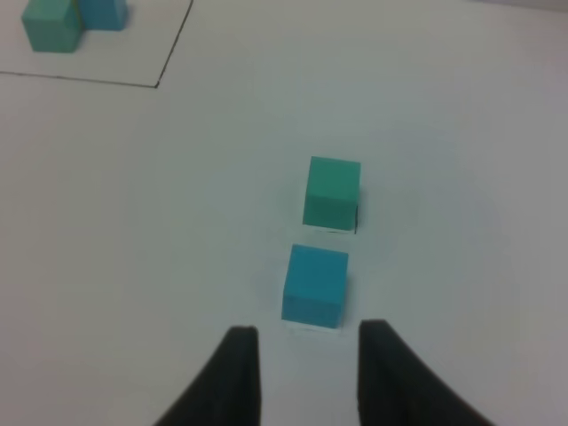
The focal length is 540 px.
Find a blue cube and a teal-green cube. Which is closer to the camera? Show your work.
Blue cube: at (315, 285), depth ≈ 36.4 cm
Teal-green cube: at (332, 192), depth ≈ 41.4 cm
Compare the depths: 36.4 < 41.4
Answer: blue cube
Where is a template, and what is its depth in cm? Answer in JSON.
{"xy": [63, 21], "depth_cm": 55.0}
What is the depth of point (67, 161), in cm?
47.6
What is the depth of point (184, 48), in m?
0.585
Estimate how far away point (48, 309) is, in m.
0.387
